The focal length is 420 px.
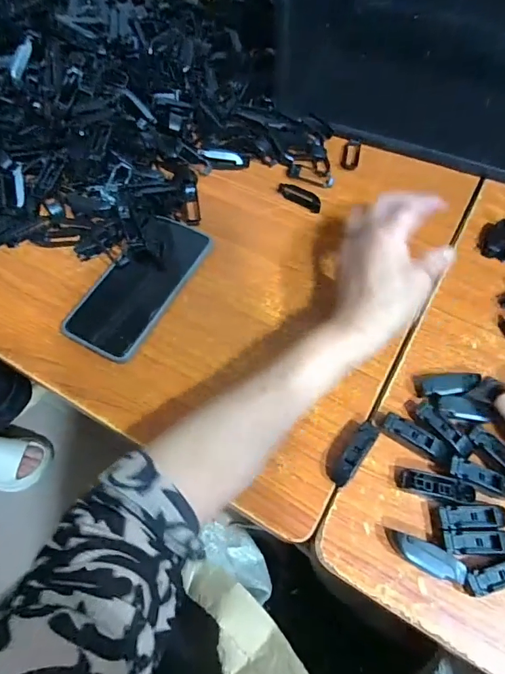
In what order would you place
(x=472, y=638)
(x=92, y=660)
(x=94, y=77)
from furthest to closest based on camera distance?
(x=94, y=77)
(x=472, y=638)
(x=92, y=660)

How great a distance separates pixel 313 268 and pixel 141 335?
0.614 feet

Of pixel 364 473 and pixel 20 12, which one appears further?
pixel 20 12

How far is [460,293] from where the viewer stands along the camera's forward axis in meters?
0.424

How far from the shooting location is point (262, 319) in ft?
1.369

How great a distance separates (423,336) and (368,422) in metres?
0.107

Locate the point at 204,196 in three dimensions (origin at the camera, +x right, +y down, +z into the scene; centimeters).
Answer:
(-5.5, -16.4, 49.3)

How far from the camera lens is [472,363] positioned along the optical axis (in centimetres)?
39.7

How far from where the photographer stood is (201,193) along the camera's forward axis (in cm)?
49.4

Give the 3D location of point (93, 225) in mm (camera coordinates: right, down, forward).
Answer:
(-170, -120, 456)

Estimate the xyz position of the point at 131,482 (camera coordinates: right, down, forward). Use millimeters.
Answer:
(-78, 93, 277)

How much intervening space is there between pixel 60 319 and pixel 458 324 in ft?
1.280

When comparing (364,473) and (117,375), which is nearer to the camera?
(364,473)

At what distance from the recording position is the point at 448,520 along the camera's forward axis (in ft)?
1.049

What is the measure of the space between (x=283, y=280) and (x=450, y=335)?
0.172 meters

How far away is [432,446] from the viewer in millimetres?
344

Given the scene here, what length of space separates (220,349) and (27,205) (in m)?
0.280

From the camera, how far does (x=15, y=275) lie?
1.483 ft

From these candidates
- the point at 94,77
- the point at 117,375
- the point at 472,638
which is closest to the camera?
the point at 472,638

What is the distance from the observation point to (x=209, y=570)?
376 mm

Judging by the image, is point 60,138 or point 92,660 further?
point 60,138

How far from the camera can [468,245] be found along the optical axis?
45.8 cm

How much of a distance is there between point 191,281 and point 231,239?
7.2 cm
